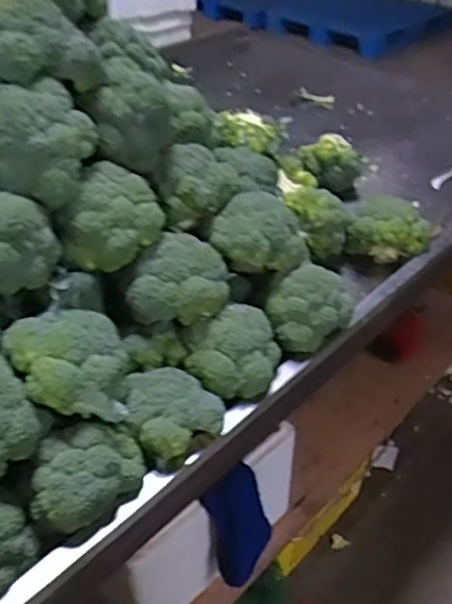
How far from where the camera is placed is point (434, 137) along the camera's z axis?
1571 mm

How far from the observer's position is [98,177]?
69.3 centimetres

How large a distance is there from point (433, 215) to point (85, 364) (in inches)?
34.65

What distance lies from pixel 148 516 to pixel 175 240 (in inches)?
12.43

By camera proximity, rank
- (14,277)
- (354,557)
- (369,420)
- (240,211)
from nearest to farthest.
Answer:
1. (14,277)
2. (240,211)
3. (369,420)
4. (354,557)

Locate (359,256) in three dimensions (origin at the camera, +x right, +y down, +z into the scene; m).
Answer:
(0.226, -0.075, 1.034)

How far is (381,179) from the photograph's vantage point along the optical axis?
1.251 metres

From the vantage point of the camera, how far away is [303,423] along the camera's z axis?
3.907 ft

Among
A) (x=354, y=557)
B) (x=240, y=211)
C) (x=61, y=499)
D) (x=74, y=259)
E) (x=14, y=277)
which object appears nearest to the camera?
(x=61, y=499)

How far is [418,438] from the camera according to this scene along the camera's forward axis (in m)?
1.707

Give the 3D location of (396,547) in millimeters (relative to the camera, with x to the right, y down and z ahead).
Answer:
(414, 597, 1425)

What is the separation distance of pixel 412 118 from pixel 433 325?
557 millimetres

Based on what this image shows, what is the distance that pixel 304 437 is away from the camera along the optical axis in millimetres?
1168

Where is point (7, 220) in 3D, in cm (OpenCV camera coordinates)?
(-20.5, -7.5, 61.2)

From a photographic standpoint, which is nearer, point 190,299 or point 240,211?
point 190,299

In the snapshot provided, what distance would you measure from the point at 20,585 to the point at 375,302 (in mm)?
567

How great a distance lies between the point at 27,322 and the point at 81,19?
1.250 feet

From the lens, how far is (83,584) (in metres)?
0.619

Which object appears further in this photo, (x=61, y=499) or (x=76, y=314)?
(x=76, y=314)

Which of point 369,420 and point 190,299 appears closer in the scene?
point 190,299

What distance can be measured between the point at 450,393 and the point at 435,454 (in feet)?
0.969

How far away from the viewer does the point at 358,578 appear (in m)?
1.363

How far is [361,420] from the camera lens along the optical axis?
4.031ft
